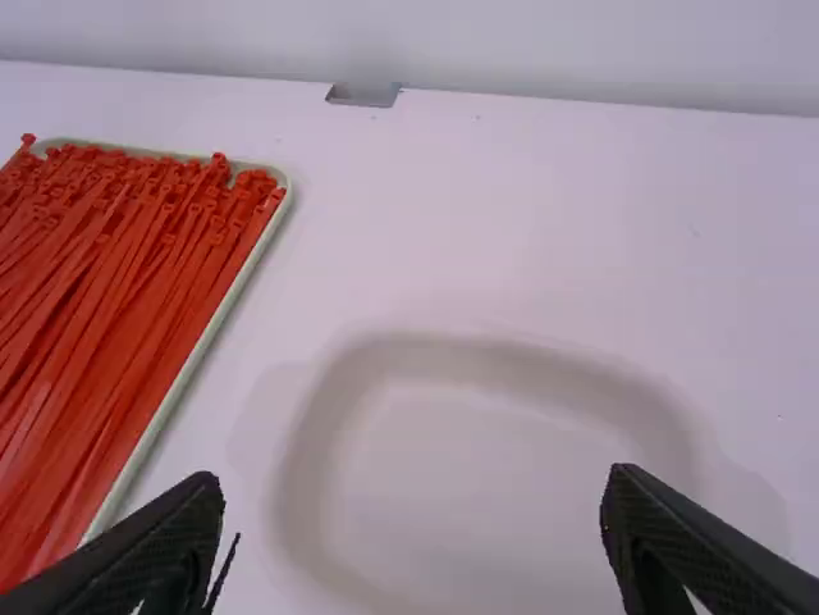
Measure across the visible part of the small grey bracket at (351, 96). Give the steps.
Actual size ~ 6.8 cm
Opposite edges: (326, 96), (397, 96)
Size in the image = 397 - 326 = 71 px
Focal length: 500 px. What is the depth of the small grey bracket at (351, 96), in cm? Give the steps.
Depth = focal length * actual size / size in the image = 500 * 6.8 / 71 = 47.9 cm
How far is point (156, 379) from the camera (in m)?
0.295
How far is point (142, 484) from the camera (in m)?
0.268
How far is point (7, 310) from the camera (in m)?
0.329
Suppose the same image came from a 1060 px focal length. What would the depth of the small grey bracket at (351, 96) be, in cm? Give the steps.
Depth = focal length * actual size / size in the image = 1060 * 6.8 / 71 = 101.5 cm
